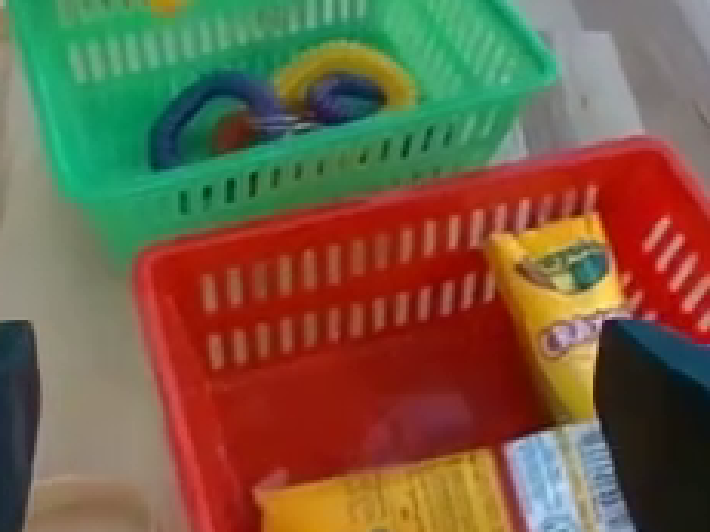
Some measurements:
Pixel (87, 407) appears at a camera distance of 287 millimetres.
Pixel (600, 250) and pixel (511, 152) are 88 millimetres apart.
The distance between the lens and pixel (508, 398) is 295 millimetres.
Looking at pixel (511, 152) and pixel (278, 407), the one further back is pixel (511, 152).
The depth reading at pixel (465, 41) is 337 millimetres.
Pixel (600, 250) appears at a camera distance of 280 millimetres.
